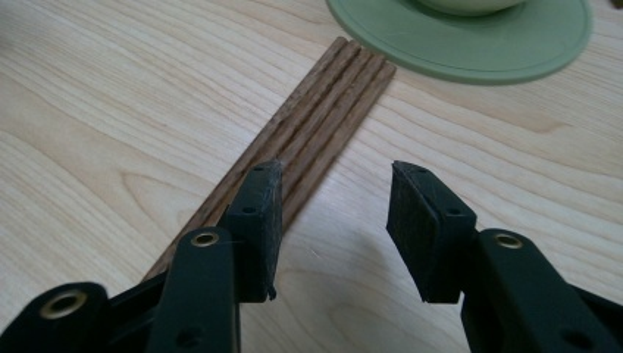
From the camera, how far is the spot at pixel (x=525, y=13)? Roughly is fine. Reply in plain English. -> The image puts the spot at pixel (x=525, y=13) at a depth of 0.18 m.
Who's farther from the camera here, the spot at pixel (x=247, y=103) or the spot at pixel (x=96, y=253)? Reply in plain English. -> For the spot at pixel (x=247, y=103) versus the spot at pixel (x=96, y=253), the deeper object is the spot at pixel (x=247, y=103).
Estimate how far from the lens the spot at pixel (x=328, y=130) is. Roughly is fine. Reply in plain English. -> The spot at pixel (x=328, y=130) is at a depth of 0.14 m.
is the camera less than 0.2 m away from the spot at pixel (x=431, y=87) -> Yes
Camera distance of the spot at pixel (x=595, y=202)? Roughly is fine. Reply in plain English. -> The range from the camera to the spot at pixel (x=595, y=202) is 0.13 m.
